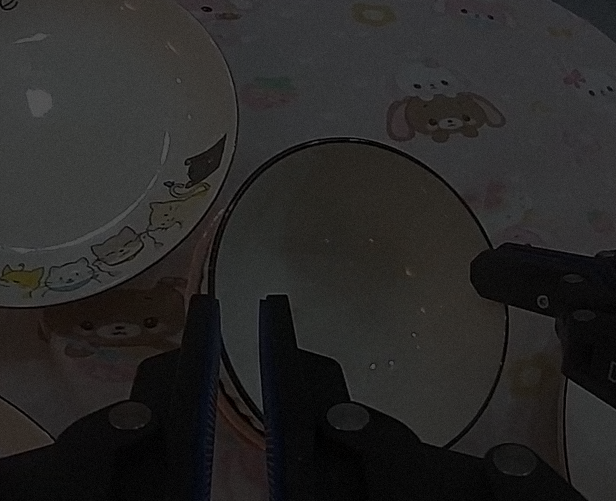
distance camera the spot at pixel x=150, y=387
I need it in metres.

0.091 m.

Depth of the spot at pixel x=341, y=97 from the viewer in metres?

0.318 m.

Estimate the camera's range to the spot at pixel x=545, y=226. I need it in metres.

0.329 m.

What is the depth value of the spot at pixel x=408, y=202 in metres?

0.205 m.

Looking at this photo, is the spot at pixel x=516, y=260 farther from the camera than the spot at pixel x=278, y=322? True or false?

True.

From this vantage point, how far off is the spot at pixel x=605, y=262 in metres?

0.178 m.

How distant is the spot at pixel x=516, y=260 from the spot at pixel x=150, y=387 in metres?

0.141 m.

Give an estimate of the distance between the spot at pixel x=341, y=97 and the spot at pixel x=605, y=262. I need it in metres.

0.193 m.

